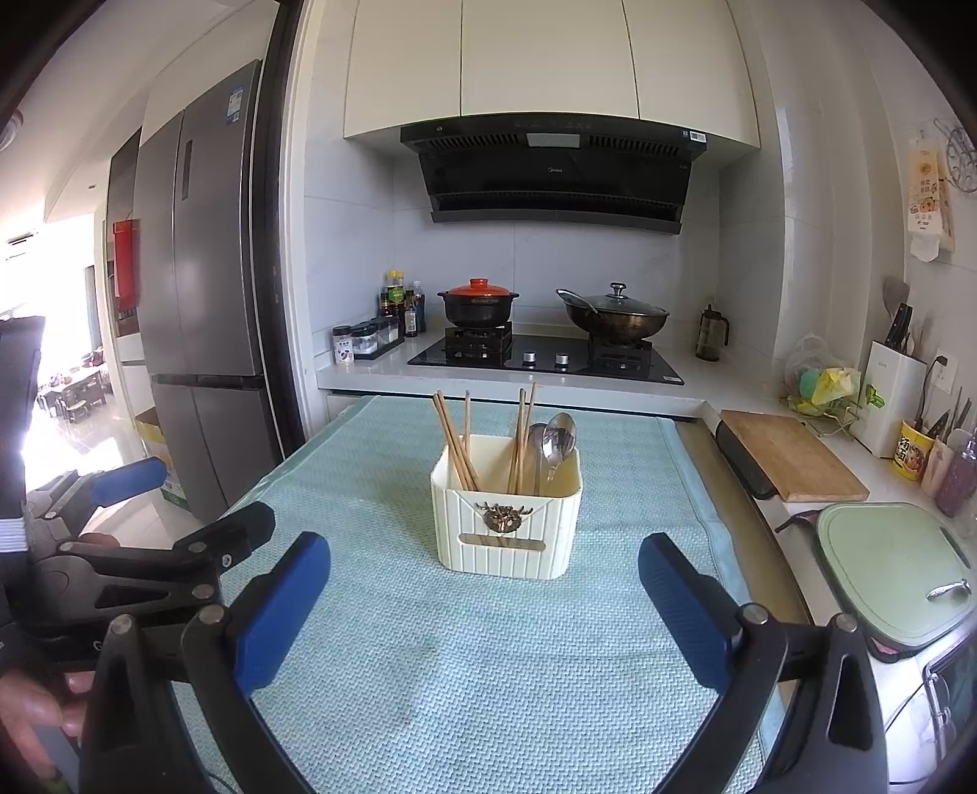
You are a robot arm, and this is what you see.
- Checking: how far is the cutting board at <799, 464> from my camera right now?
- 47 centimetres.
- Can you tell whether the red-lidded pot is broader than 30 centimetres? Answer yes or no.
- No.
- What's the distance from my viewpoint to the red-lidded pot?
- 106 centimetres.
